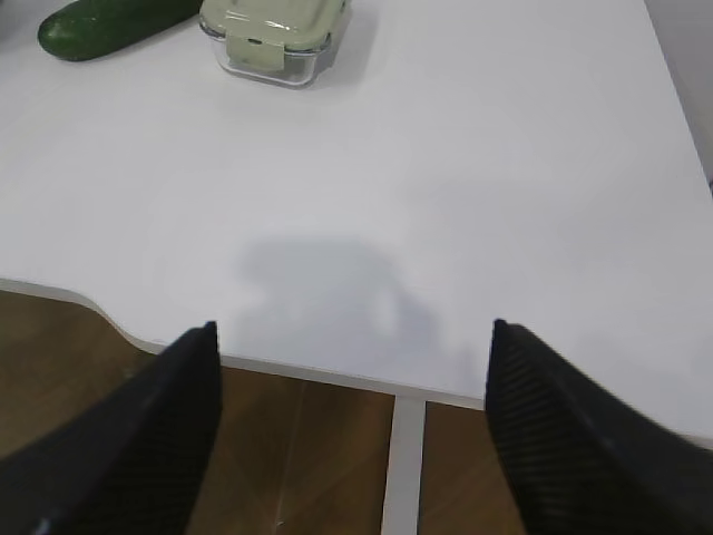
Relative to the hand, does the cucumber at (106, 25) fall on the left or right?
Left!

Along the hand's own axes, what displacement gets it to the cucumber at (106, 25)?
7.4 inches to the left / 2.1 inches up / 14.8 inches forward

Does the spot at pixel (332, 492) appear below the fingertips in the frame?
Yes

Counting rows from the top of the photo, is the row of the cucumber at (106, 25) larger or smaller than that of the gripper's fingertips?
Smaller

